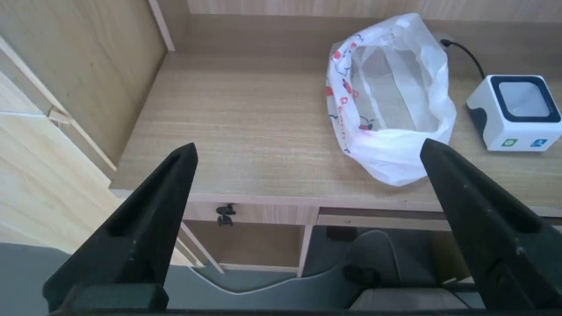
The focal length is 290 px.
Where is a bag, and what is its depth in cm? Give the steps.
Pixel: (391, 106)
Endpoints: (328, 112), (447, 92)
Apparent span = √((447 - 328)² + (112 - 92)²) = 121 px
Actual span ≈ 20.9 cm
Distance = focal length × actual span / apparent span = 290 × 20.9 / 121 = 50.1 cm
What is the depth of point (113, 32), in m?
0.455
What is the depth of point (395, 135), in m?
0.370
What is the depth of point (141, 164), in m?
0.454
